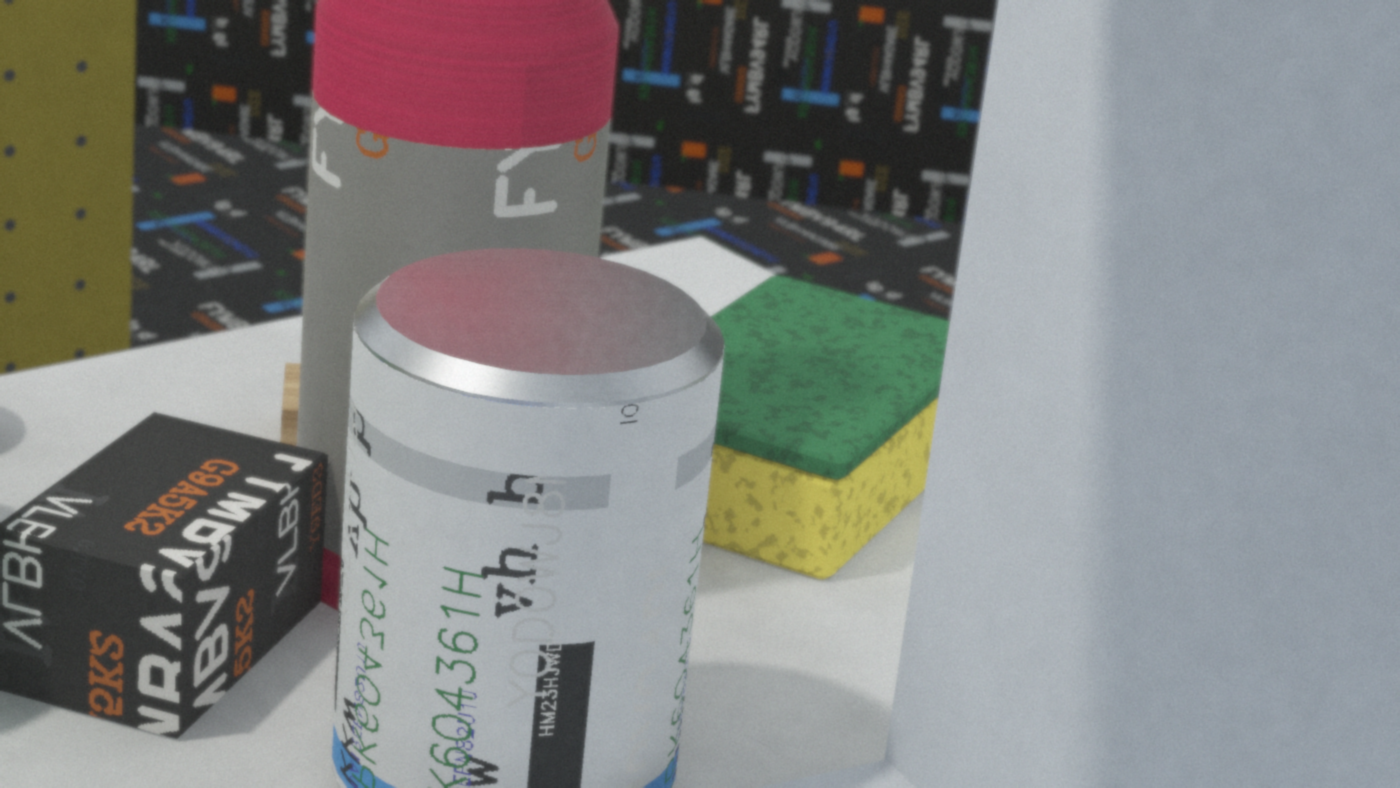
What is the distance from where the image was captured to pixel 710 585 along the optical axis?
25.99 inches

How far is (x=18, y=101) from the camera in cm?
167.2

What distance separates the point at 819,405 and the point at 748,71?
245.9 cm

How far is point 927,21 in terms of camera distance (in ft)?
10.082

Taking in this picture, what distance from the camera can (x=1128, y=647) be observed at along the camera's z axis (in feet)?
1.589

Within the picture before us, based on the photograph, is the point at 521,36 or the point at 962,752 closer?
the point at 962,752

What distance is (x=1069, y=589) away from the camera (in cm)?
49.8

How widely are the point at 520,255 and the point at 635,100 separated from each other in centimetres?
260.7

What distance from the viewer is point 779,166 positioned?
10.354 ft

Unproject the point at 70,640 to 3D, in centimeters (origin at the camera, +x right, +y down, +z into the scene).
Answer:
(-13.6, 5.3, 56.8)

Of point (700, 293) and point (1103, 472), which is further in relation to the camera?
point (700, 293)

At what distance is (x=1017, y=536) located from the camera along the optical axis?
0.511 m

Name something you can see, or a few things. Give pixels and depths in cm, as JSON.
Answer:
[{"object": "sponge", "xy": [819, 422], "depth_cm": 67.3}]

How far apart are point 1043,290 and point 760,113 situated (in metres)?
2.656

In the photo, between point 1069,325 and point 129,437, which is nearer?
point 1069,325

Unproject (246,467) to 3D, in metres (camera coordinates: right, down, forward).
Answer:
(-0.104, 0.017, 0.603)

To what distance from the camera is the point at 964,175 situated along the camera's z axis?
3.144m

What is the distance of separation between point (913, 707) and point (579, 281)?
0.113 metres
